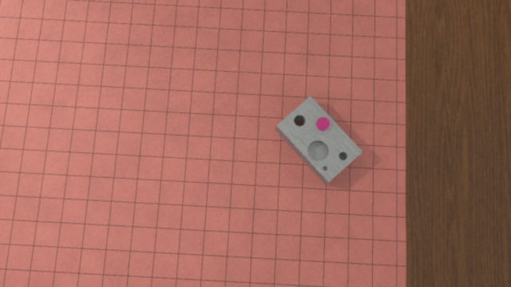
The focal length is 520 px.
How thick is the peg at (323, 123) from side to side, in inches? Roughly 1 in.
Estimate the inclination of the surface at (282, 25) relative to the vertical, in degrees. Roughly 90 deg.
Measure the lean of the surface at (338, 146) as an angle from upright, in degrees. Roughly 90 deg.
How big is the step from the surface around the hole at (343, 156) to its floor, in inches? Roughly 1 in.
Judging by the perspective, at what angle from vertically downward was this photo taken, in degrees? Roughly 11 deg.
